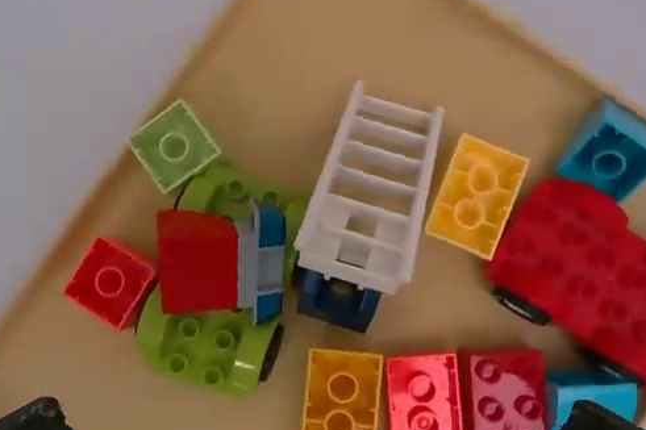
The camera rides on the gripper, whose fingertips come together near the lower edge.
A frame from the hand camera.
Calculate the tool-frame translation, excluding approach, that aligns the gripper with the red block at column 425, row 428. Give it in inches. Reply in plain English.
To center the red block at column 425, row 428 on the tool axis, the gripper moves 2.0 inches to the right and 4.1 inches down.
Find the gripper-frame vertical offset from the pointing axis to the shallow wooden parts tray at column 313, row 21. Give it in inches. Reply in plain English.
The gripper's vertical error to the shallow wooden parts tray at column 313, row 21, expressed in its own frame, is 2.3 inches up.
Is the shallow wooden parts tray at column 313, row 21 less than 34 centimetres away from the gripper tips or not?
yes
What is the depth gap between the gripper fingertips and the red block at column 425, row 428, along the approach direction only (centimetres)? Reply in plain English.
The forward offset of the red block at column 425, row 428 from the gripper's fingertips along the gripper's pointing direction is 10.0 centimetres.
